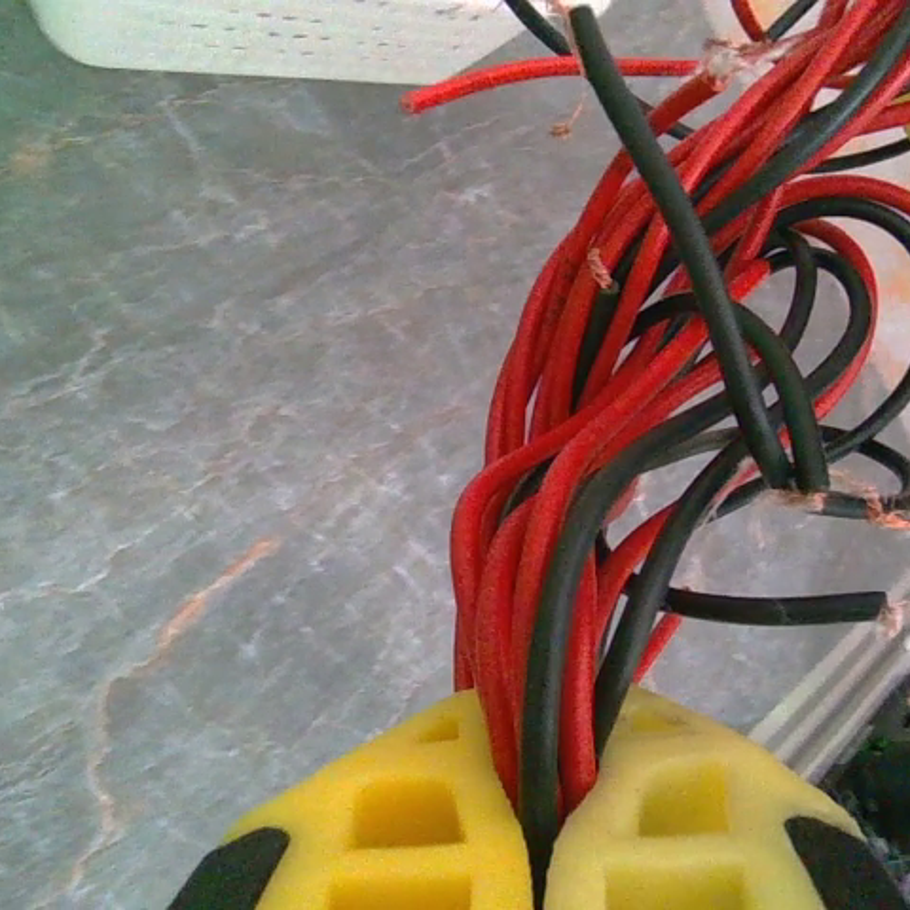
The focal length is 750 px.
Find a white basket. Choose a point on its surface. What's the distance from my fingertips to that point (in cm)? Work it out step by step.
Where the fingertips would meet: at (557, 732), depth ≈ 9.4 cm
White basket: at (412, 42), depth ≈ 33.9 cm
Forward = object depth - fingertip depth = 33.9 - 9.4 = 24.5 cm
Right of the fingertips ≈ -6.3 cm
Down from the fingertips ≈ -22.5 cm
Straight-line distance = √(forward² + right² + down²) = √(24.5² + (-6.3)² + (-22.5)²) = 33.9 cm
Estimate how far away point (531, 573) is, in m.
0.07
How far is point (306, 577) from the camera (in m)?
0.29
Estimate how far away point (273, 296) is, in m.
0.32
